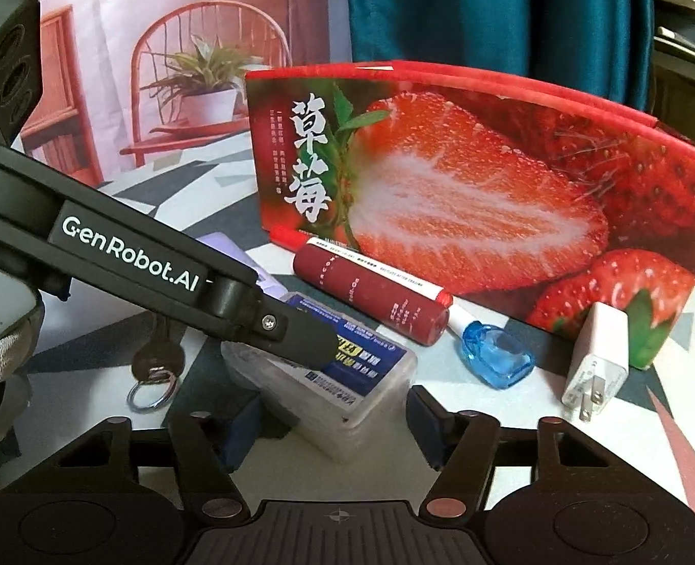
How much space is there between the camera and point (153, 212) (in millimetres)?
353

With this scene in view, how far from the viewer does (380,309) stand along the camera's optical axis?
0.668ft

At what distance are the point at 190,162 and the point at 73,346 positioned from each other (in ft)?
1.221

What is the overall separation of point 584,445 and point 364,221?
19.4 centimetres

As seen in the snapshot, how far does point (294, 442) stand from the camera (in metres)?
0.151

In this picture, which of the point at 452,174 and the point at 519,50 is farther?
the point at 519,50

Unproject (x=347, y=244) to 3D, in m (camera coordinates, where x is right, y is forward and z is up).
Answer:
(0.000, 0.261, 0.026)

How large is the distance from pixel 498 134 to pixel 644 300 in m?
0.116

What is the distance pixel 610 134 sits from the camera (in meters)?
0.133

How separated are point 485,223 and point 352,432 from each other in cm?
13.0

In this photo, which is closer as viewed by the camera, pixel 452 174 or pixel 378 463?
pixel 378 463

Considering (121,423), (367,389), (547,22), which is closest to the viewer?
(121,423)

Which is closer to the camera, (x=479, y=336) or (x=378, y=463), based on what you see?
(x=378, y=463)

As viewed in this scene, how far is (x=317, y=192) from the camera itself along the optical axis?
0.252m

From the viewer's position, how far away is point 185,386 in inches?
6.84

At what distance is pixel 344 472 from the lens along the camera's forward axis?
0.139 metres

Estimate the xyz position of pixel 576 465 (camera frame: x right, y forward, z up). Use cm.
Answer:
(5.2, 6.7, -4.0)

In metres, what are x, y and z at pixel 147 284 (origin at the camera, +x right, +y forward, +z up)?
(-0.044, 0.076, 0.000)

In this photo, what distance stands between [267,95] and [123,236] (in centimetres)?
20.0

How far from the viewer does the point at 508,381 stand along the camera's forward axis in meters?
0.168

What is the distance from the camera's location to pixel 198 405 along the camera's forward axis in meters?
0.164

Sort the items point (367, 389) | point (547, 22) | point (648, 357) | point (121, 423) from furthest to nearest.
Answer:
point (547, 22)
point (648, 357)
point (367, 389)
point (121, 423)

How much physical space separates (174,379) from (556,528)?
7.04 inches
